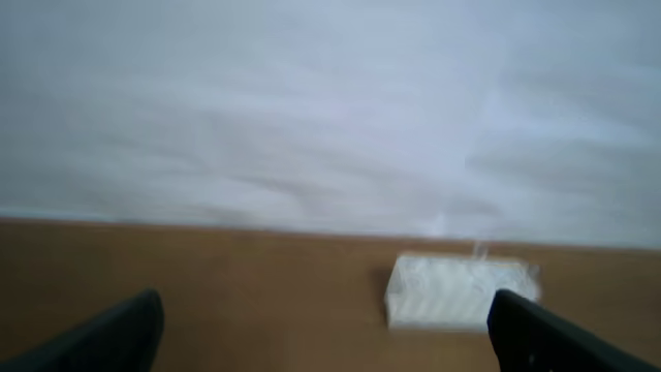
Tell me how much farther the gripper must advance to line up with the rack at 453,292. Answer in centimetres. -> About 25.2 centimetres along the axis.
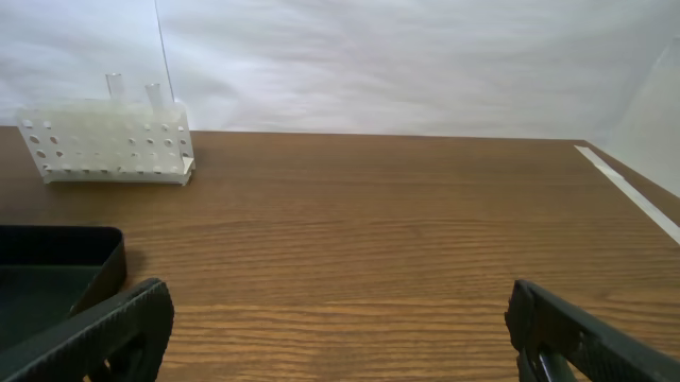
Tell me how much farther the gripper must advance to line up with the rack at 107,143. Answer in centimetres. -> About 29.6 centimetres along the axis.
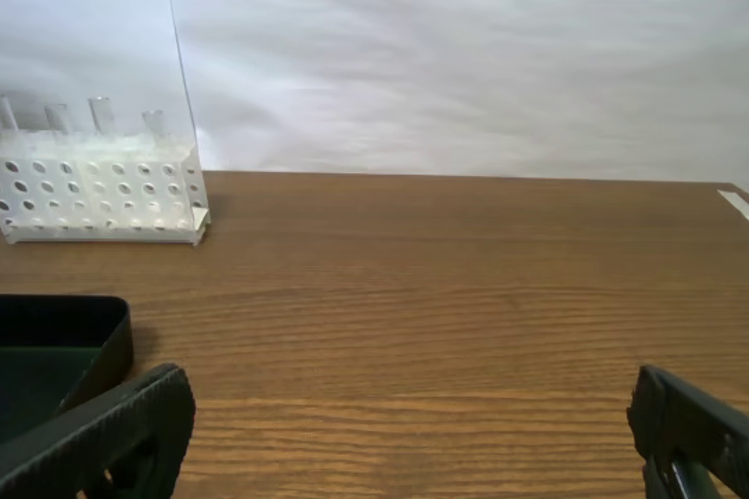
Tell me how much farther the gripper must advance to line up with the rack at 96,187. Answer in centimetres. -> About 29.5 centimetres along the axis.
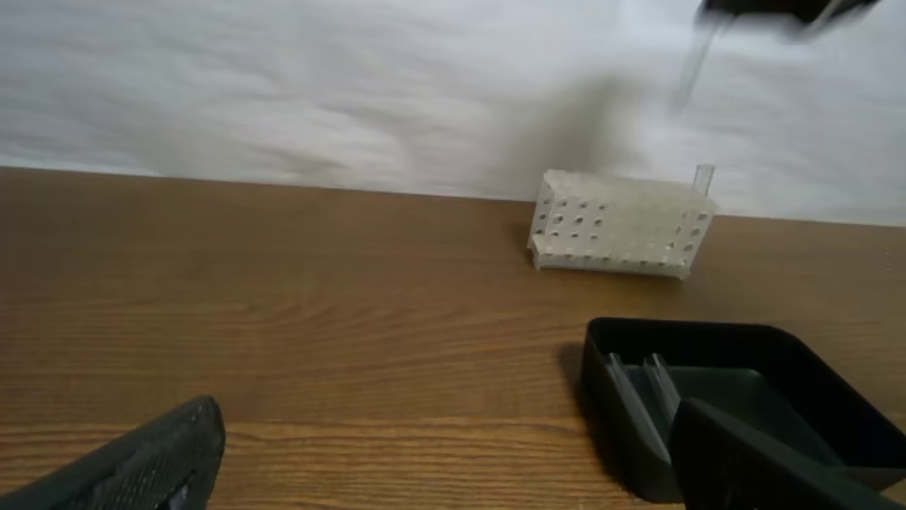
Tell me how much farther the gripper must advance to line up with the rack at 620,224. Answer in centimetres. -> About 38.3 centimetres along the axis.
